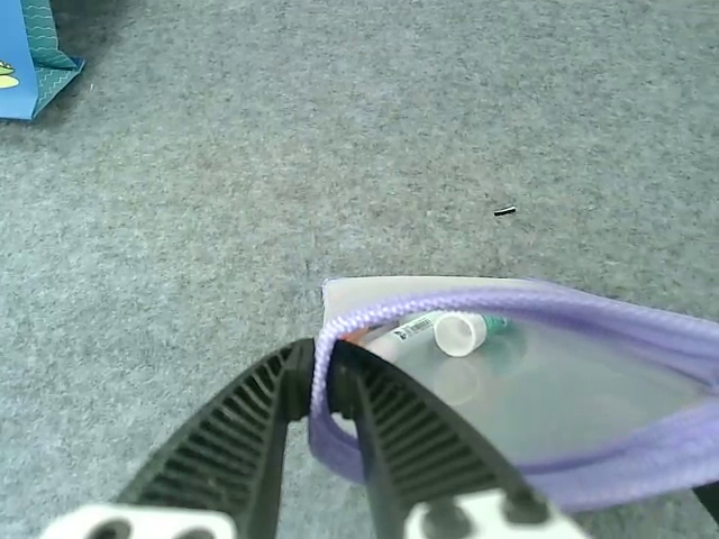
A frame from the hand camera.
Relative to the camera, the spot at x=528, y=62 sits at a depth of 0.308 m.
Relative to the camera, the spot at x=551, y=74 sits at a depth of 0.307 m.
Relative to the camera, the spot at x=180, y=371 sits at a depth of 0.260 m.
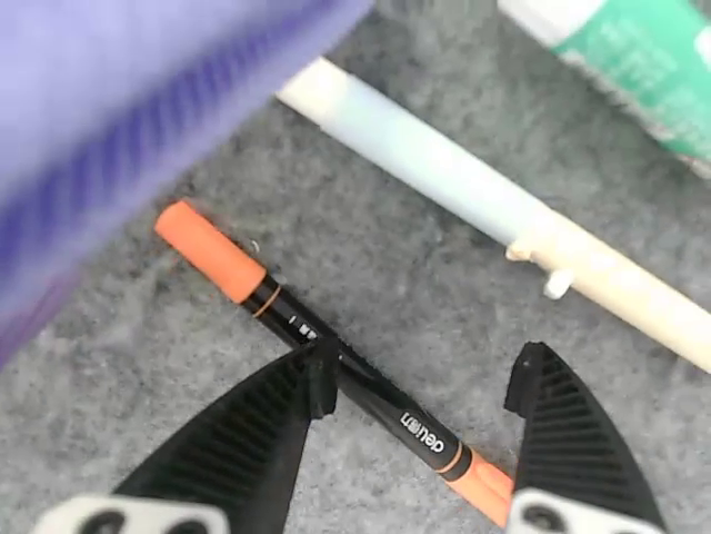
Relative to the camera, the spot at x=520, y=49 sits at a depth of 0.106 m.
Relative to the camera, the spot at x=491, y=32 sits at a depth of 0.105 m.
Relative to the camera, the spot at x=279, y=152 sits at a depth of 0.115 m.
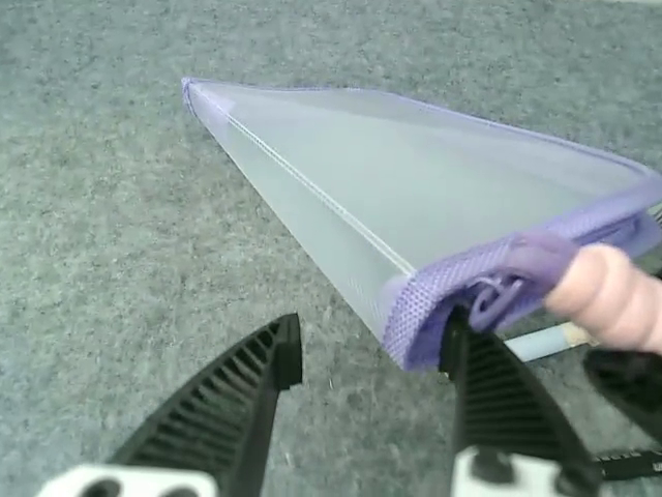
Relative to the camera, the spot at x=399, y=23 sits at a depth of 0.263 m.
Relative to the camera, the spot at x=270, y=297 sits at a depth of 0.210 m.
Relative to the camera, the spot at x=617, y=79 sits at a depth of 0.273 m.
